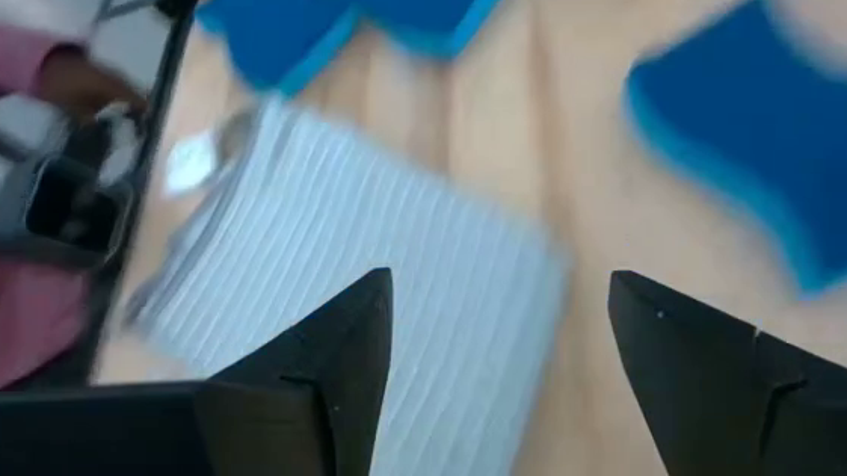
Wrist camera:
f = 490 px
1. So is the blue sponge at (825, 153) left of the fingers, or right of them?
right
2. Along the tool's pointing axis, how far past the tip is the blue sponge at (825, 153), in centimeters?
6.2 centimetres
3. Quick one: in the hand's frame, is the blue sponge at (825, 153) up or down from the tool line, and how far, in centimeters?
up 1.6 centimetres
